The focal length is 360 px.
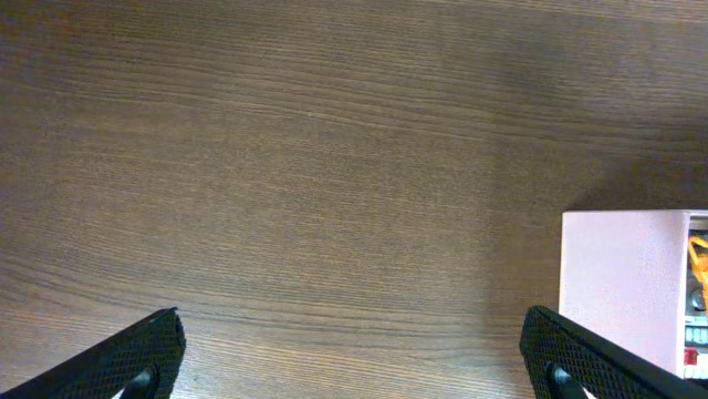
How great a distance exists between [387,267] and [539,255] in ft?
0.374

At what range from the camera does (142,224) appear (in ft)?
0.930

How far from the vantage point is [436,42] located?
27.9cm

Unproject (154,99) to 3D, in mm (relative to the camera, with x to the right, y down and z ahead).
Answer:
(-162, -81, 288)

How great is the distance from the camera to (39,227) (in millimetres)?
287

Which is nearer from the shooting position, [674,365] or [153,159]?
[674,365]

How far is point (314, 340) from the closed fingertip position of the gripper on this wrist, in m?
0.195

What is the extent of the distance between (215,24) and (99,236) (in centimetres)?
19.4

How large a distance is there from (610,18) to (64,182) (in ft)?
1.476

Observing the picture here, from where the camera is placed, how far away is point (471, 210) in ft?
0.893

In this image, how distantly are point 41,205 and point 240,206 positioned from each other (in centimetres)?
16.5

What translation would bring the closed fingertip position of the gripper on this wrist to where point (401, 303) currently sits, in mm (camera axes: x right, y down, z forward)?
(35, 44, 176)

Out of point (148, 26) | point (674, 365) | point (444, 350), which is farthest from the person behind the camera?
point (148, 26)

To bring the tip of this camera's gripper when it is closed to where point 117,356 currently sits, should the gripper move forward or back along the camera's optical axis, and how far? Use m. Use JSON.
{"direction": "back", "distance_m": 0.025}

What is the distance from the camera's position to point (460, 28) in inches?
10.96

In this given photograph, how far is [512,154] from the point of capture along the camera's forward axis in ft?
0.894

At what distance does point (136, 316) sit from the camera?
0.280 meters

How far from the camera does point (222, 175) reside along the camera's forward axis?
282 millimetres

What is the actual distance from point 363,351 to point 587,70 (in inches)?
10.81

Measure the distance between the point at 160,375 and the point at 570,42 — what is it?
0.327m

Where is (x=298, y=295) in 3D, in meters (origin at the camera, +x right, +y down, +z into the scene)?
(-0.044, 0.073, 0.275)

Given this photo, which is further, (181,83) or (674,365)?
(181,83)

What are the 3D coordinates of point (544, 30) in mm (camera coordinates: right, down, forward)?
(146, -131, 275)

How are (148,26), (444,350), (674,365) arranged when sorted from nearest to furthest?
(674,365) < (444,350) < (148,26)

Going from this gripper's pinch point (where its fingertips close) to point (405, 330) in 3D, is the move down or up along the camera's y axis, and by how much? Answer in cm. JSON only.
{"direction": "down", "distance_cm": 6.5}

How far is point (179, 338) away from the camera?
0.095m
